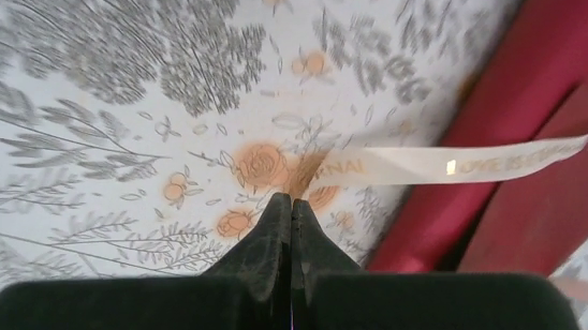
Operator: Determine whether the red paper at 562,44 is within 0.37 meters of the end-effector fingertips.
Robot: yes
